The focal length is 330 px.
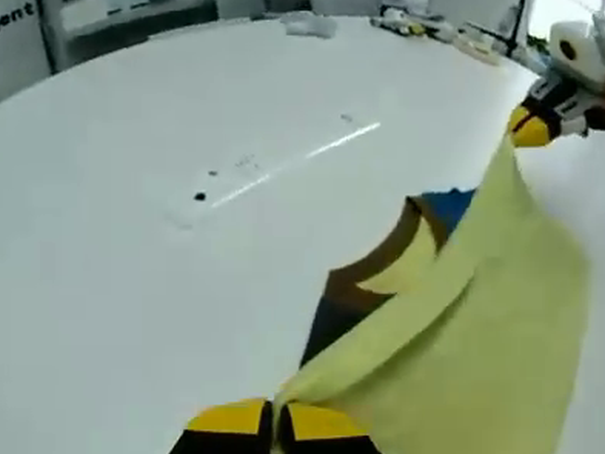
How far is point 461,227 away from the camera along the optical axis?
271 mm

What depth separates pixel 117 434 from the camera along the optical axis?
0.13 meters

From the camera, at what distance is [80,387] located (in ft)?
0.47

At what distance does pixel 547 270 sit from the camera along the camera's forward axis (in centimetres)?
25.1

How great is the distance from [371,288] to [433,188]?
159 millimetres

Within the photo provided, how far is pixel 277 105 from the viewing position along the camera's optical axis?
40.7cm

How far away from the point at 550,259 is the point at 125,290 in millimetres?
379

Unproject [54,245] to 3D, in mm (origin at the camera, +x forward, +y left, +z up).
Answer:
(212, 203, -11)

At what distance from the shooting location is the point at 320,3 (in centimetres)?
110.5

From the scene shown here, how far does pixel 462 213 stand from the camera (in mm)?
294

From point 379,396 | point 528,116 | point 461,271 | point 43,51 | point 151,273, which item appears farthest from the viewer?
point 43,51

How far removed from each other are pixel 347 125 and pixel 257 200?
18.1 centimetres

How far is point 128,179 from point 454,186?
1.102 ft

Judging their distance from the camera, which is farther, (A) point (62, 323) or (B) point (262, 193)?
(B) point (262, 193)

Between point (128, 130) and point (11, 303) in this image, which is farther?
point (128, 130)

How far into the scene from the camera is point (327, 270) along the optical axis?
23.1 cm

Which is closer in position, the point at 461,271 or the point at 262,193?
the point at 461,271

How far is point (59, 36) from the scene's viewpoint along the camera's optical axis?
110.6 cm

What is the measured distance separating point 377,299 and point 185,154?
229 millimetres

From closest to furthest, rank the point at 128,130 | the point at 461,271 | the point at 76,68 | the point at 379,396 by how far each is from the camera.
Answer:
1. the point at 379,396
2. the point at 461,271
3. the point at 128,130
4. the point at 76,68

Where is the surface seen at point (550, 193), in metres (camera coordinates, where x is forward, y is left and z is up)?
(0.376, -0.363, 0.058)

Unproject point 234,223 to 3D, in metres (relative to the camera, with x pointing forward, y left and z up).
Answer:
(0.251, 0.053, 0.003)

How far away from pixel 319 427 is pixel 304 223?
0.18 meters
